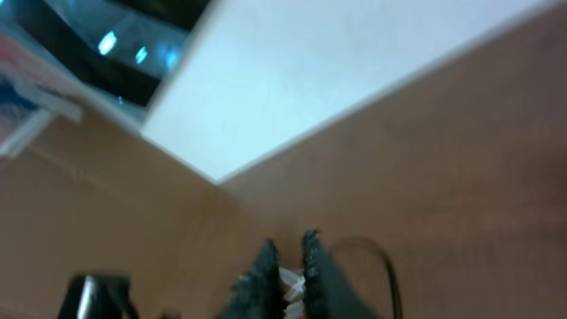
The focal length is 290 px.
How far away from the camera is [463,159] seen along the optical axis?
1.207ft

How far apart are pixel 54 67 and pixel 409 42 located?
106.6cm

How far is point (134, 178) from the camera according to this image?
98.8 centimetres

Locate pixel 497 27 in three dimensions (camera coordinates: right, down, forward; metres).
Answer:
(0.348, -0.211, 0.457)

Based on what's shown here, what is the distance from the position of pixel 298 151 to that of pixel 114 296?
52.4 cm

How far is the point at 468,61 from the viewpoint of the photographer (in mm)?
463

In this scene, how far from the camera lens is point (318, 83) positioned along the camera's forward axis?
2.116 ft

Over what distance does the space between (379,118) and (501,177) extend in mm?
270

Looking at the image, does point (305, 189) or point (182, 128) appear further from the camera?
point (182, 128)

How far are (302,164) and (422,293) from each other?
425 millimetres

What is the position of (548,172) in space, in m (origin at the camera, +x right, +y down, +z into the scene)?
(0.269, 0.014, 0.286)

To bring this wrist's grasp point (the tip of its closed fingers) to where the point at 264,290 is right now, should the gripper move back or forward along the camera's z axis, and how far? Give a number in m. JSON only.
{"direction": "back", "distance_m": 0.026}

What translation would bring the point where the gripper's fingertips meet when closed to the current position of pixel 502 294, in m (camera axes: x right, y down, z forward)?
(0.202, 0.089, 0.164)

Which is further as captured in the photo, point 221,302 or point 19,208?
point 19,208

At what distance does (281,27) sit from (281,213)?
15.30 inches

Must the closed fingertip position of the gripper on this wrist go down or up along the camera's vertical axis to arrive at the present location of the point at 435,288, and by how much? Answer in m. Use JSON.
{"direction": "down", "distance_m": 0.104}

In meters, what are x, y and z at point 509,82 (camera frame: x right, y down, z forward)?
(0.306, -0.101, 0.381)

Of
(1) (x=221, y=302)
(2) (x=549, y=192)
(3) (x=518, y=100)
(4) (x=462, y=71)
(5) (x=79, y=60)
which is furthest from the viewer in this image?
(5) (x=79, y=60)

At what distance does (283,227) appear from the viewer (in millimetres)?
608

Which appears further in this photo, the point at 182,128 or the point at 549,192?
the point at 182,128

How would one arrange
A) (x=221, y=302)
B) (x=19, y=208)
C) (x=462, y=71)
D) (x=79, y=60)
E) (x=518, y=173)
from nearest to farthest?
(x=518, y=173) → (x=462, y=71) → (x=221, y=302) → (x=19, y=208) → (x=79, y=60)

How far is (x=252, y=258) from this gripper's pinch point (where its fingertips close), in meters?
0.569

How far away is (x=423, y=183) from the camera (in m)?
0.396

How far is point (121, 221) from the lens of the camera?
92.6 cm

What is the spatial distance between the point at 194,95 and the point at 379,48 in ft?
1.656

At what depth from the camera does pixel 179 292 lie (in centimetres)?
83.0

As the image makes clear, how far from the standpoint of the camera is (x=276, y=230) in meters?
0.617
